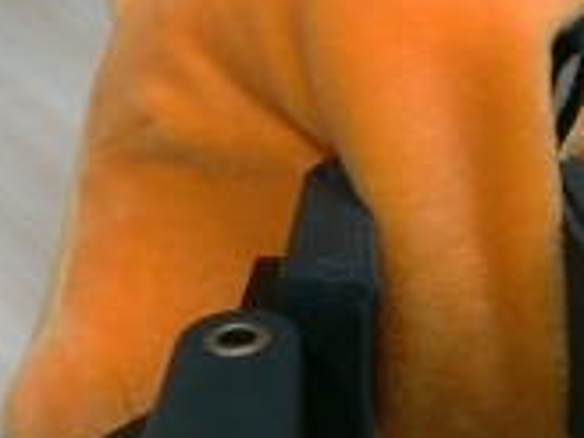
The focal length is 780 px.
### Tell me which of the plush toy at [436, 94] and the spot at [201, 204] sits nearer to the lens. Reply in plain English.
The nearer one is the plush toy at [436, 94].

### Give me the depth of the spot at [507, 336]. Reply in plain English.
I'd say 8.3 cm.

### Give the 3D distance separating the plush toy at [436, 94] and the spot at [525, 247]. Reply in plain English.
Approximately 1.9 cm.

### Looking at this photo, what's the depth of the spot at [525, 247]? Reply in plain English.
The spot at [525, 247] sits about 8.2 cm away.

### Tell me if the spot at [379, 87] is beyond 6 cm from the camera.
yes

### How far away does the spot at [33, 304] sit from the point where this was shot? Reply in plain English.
Around 20.3 cm.

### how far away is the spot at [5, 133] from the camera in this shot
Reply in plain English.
Approximately 22.8 cm.

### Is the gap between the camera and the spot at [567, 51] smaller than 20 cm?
yes

